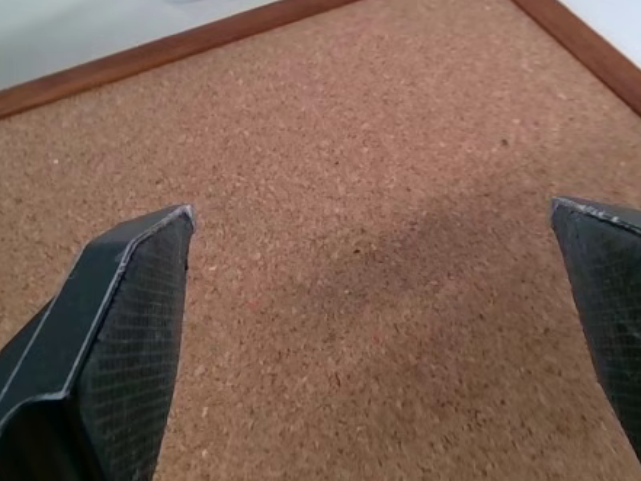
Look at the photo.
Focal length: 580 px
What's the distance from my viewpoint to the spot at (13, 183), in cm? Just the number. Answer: 23.6
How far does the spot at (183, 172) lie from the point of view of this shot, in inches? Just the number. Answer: 9.1
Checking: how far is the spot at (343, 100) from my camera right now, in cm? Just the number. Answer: 24.7
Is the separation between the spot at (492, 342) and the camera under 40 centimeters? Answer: yes
